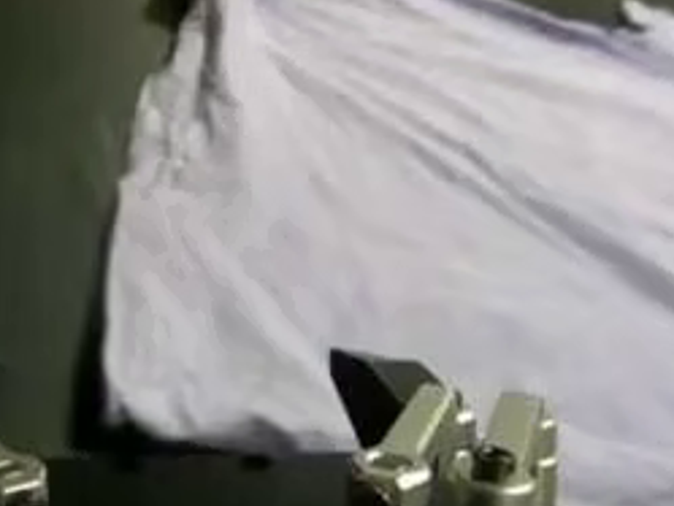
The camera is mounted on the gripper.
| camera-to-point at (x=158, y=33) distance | 403 mm |
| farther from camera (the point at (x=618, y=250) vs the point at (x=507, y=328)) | The point at (x=618, y=250) |
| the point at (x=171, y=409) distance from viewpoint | 237 mm |
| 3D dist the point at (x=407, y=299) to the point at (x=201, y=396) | 96 mm |
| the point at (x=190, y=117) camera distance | 344 mm |
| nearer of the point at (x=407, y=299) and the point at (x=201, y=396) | The point at (x=201, y=396) |
